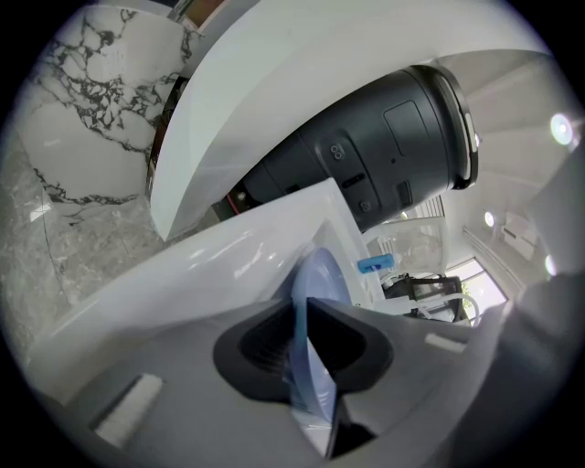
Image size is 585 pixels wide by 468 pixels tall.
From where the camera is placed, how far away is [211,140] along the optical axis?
0.714ft

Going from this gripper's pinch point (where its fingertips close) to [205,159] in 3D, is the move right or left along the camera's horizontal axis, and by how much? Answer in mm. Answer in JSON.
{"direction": "left", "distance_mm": 211}

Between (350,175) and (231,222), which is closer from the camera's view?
(231,222)

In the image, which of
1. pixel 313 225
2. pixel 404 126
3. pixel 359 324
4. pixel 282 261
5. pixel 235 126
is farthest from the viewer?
pixel 404 126

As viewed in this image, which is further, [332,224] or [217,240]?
[332,224]

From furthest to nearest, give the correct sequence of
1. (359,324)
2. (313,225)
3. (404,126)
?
1. (404,126)
2. (313,225)
3. (359,324)

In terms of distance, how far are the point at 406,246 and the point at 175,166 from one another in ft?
3.537

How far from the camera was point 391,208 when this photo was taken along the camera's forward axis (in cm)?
48.1

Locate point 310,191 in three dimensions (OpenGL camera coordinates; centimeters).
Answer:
(2.2, 6.0, -19.3)

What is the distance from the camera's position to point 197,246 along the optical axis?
56 mm

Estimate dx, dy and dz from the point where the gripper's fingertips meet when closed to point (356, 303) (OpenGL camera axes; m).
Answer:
(0.169, -0.151, -0.243)

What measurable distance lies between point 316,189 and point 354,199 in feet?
1.085

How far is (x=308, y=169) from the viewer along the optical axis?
45.8 centimetres

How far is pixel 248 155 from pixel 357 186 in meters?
0.381

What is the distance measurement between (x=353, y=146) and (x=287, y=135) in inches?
8.39

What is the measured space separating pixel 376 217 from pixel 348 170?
0.756 ft

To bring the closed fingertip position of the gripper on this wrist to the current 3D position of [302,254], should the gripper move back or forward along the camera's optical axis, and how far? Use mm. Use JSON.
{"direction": "forward", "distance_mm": 37}

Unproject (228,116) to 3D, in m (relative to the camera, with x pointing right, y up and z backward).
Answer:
(-0.117, 0.206, -0.186)

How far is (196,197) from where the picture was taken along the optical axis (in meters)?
0.386

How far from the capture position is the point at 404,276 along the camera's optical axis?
2.613ft

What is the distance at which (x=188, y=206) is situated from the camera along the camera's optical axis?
39.8 cm

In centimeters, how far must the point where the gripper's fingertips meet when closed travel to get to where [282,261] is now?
3.4

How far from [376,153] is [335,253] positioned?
14.06 inches

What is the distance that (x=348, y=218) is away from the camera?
14.31 inches

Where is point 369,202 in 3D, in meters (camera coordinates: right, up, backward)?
(0.287, 0.116, -0.483)

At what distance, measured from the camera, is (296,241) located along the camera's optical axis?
13.8cm
